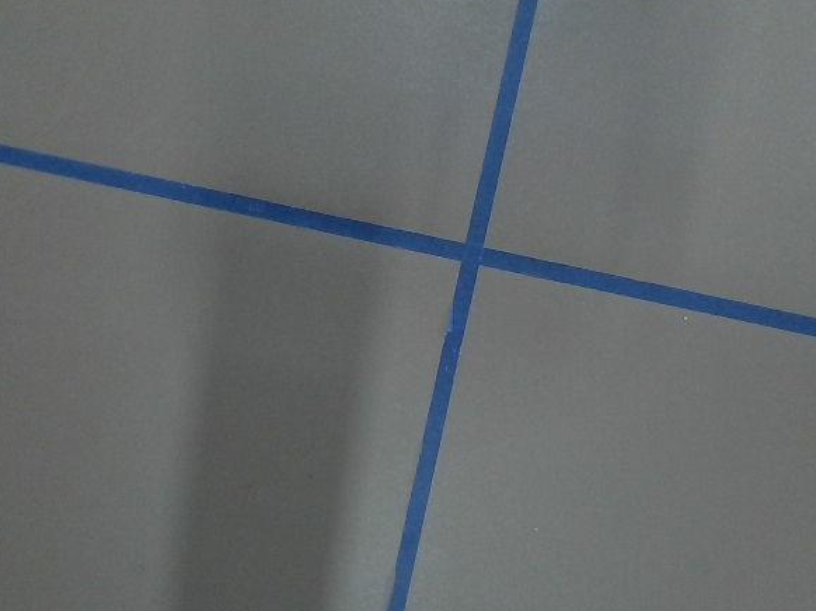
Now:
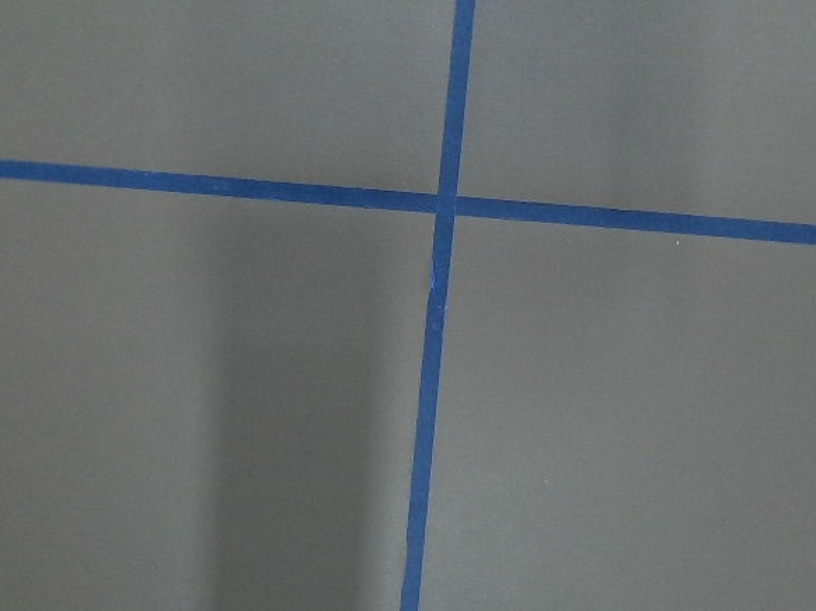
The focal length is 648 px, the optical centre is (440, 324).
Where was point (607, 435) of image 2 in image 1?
[598, 489]
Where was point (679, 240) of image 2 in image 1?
[685, 314]
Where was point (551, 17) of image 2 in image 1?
[592, 91]
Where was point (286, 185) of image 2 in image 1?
[320, 216]
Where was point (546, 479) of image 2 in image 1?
[535, 526]
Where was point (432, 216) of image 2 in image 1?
[457, 263]
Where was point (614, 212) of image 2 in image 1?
[629, 281]
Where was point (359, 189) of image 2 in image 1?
[390, 229]
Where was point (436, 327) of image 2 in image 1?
[448, 369]
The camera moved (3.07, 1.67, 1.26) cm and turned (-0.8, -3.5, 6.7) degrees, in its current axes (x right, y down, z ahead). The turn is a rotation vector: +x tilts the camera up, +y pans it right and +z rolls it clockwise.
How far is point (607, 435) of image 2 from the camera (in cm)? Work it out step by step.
Same point in image 1: (598, 489)
Lens distortion: small
Corrected for the turn = (598, 489) rotated by (0.8, 3.5, -6.7) degrees = (658, 460)
Parallax in x = 658 - 607 = 51 px
Pixels from centre = 658 - 440 = 218 px
Depth = (focal length · move right - pixels from centre · move ahead) / parallax = (648 · 3.07 - 218 · 1.26) / 51 = (1989.36 - 274.68) / 51 = 1714.68 / 51 = 33.6 cm
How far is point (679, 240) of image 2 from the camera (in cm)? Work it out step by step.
Same point in image 1: (685, 314)
Lens distortion: small
Corrected for the turn = (685, 314) rotated by (0.8, 3.5, -6.7) degrees = (728, 273)
Parallax in x = 728 - 679 = 49 px
Pixels from centre = 728 - 440 = 288 px
Depth = (focal length · move right - pixels from centre · move ahead) / parallax = (648 · 3.07 - 288 · 1.26) / 49 = (1989.36 - 362.88) / 49 = 1626.48 / 49 = 33.2 cm
